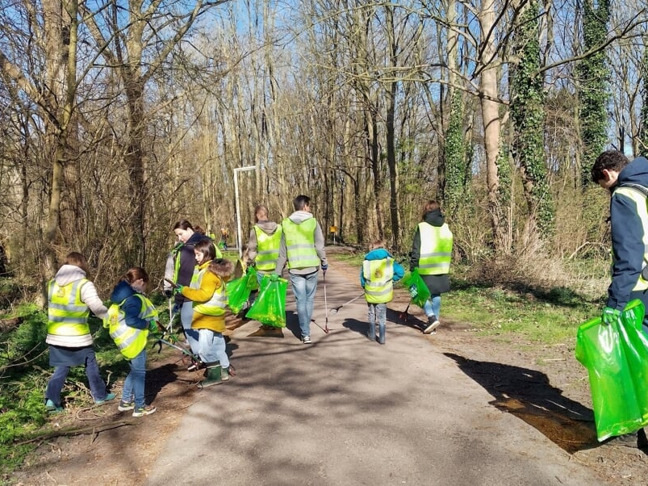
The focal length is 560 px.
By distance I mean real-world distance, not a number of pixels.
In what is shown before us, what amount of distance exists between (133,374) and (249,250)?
12.2ft

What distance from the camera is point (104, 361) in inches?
298

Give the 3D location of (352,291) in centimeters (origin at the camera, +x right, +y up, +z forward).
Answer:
(66, -115, 1320)

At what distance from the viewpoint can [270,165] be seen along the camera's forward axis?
39.4 m

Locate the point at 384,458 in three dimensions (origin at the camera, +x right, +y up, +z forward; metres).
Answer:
(0.45, -1.62, 4.19)

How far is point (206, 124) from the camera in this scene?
3481 centimetres

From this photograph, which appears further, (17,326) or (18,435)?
(17,326)

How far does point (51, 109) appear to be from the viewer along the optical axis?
9.07 meters

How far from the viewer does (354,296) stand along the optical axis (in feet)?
40.8

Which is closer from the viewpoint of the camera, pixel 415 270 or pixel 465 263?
pixel 415 270

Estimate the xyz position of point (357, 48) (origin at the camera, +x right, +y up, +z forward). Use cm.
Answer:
(126, 742, 2132)

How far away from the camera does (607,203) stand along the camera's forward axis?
15.0 meters

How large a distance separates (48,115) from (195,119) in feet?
14.9

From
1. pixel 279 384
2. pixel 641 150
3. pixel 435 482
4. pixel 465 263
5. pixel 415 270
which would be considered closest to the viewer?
pixel 435 482

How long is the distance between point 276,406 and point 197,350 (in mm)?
1430

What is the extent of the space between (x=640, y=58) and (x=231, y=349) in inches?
975

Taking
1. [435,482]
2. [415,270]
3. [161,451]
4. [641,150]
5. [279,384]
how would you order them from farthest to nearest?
[641,150] → [415,270] → [279,384] → [161,451] → [435,482]

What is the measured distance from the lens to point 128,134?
11.7m

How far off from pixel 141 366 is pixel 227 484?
6.37 feet

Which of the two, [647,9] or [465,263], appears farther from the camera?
[465,263]

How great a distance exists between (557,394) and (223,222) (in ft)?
106

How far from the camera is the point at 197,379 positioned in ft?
21.9

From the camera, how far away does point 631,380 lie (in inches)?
153
